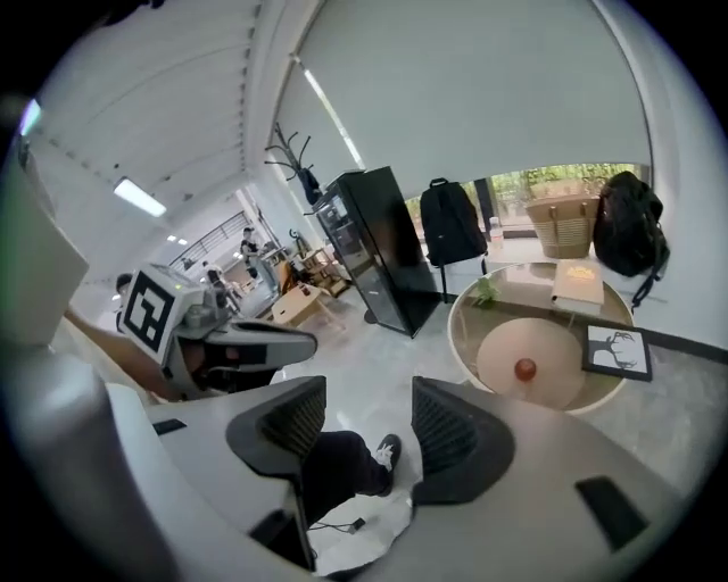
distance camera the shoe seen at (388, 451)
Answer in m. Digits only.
0.62
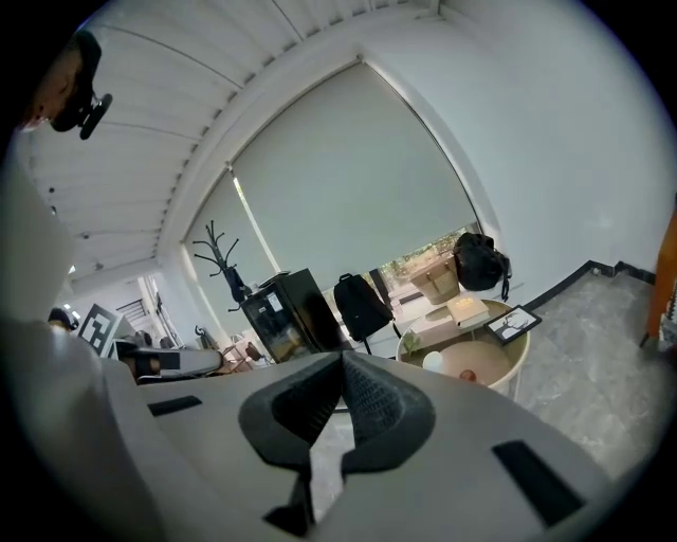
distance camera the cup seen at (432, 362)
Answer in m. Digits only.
0.47
